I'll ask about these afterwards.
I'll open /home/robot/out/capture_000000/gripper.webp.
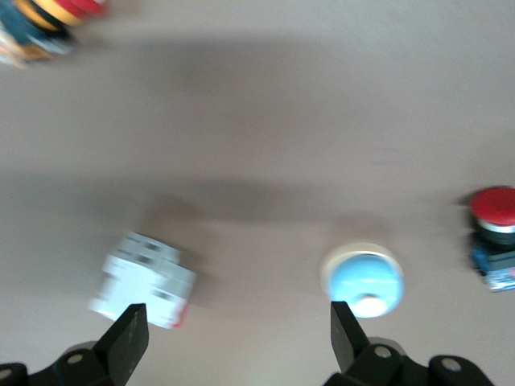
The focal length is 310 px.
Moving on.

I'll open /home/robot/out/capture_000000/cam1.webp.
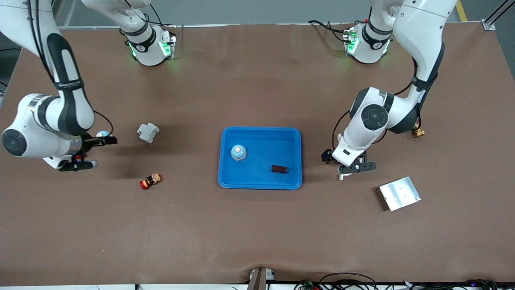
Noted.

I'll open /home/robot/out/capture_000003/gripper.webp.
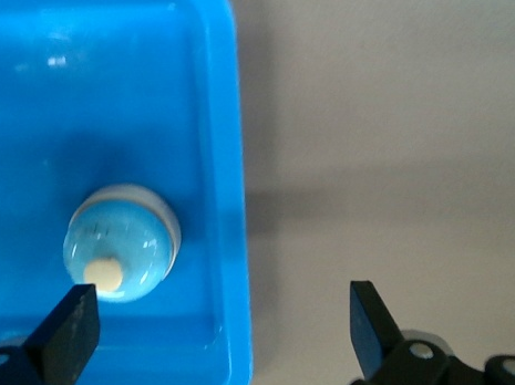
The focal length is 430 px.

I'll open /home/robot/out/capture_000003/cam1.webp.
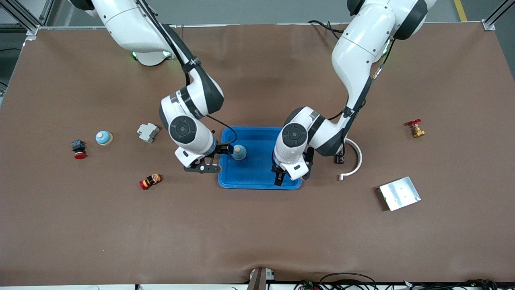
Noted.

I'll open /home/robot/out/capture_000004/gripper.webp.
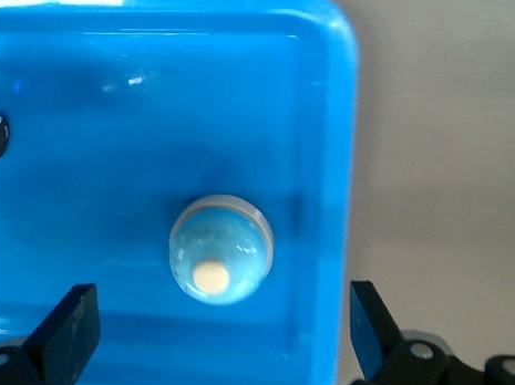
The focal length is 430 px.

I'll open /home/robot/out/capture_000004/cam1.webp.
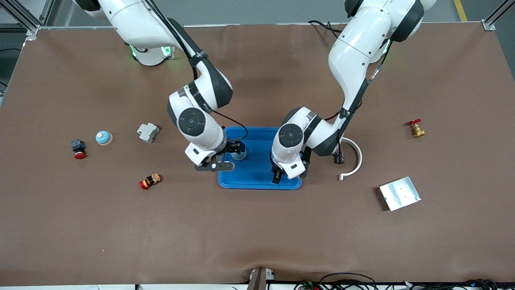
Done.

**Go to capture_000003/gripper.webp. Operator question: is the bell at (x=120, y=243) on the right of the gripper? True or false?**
false

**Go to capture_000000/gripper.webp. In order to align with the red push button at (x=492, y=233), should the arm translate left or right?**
right

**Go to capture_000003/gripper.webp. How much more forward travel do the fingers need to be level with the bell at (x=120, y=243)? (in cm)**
5.7 centimetres

